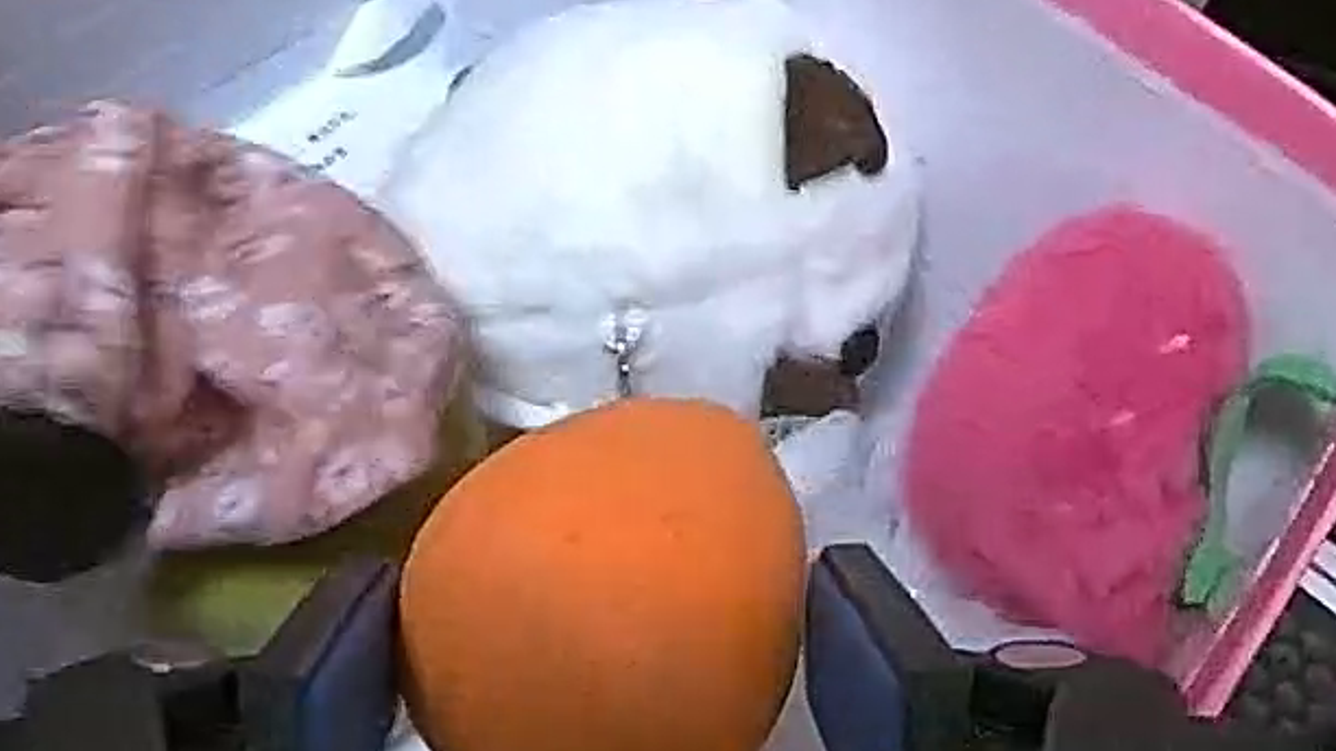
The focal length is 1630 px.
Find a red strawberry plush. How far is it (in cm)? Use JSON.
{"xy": [1077, 391], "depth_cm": 21.1}
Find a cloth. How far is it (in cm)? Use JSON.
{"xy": [97, 282], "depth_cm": 16.2}
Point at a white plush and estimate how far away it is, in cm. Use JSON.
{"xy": [684, 197], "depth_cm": 22.4}
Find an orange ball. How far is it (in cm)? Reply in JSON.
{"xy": [599, 610], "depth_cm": 13.5}
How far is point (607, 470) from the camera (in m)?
0.144
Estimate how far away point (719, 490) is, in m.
0.143
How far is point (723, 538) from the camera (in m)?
0.139
